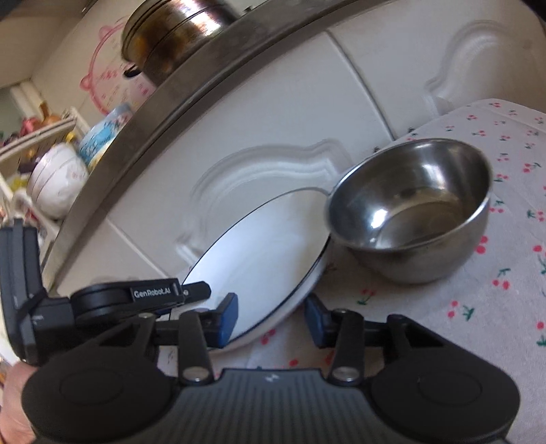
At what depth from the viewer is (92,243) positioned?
1.190 ft

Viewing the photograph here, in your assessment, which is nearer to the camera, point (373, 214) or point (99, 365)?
point (99, 365)

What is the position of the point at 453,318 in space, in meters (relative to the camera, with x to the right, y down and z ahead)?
(0.083, 0.037, 0.090)

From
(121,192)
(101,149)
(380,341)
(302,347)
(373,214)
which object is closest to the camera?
(380,341)

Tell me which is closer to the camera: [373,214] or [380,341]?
[380,341]

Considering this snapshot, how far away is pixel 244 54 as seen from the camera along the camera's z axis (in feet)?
0.625

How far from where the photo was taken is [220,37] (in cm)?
17.8

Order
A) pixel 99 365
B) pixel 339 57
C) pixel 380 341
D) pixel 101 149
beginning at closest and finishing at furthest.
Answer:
1. pixel 99 365
2. pixel 380 341
3. pixel 339 57
4. pixel 101 149

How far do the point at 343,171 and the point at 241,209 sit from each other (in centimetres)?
13.1

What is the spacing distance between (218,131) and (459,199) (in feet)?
0.785

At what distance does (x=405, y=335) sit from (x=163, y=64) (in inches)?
20.08

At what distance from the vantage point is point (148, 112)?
222 millimetres

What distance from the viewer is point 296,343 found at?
14.0 centimetres

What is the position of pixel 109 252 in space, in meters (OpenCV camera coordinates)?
(-0.277, 0.025, 0.372)

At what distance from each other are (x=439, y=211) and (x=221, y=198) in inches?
9.51

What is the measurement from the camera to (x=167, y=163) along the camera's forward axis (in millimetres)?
281

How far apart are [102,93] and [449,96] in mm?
955

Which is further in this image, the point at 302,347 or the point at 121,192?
the point at 121,192

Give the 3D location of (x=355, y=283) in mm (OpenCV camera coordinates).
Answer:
(52, 28, 148)

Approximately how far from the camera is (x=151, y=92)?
2.108 ft

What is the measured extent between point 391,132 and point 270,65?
15.1cm

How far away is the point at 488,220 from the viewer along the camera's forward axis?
107 millimetres

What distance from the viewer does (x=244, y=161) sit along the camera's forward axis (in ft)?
0.910
